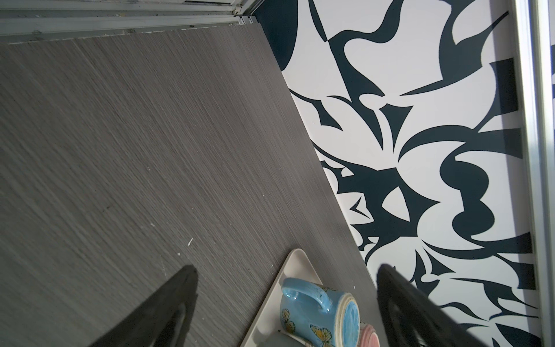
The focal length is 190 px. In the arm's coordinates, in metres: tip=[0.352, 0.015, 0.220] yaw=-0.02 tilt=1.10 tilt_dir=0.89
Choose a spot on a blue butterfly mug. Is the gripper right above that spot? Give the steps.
Blue butterfly mug: pixel (312, 312)
Going straight down, the gripper lands at: (145, 253)
Offset right in the image ≈ 0.223 m
Offset up in the image ≈ -0.093 m
Image right, in the arm's axes = (cos(yaw), sin(yaw)) = (cos(-0.02), sin(-0.02)) = (1.000, -0.020)
Image up, in the arm's axes = (-sin(yaw), cos(yaw)) = (0.020, 1.000)
Move = offset right * image right + offset up * image up = 0.223 * (1.000, -0.020) + (-0.093) * (0.020, 1.000) = (0.221, -0.097) m
Target = tip + move = (0.352, 0.015) + (0.221, -0.097) = (0.573, -0.082) m
Distance to move = sqrt(0.221^2 + (-0.097)^2) = 0.241 m
Lined up (within 0.02 m)? 0.241 >= 0.02, so no
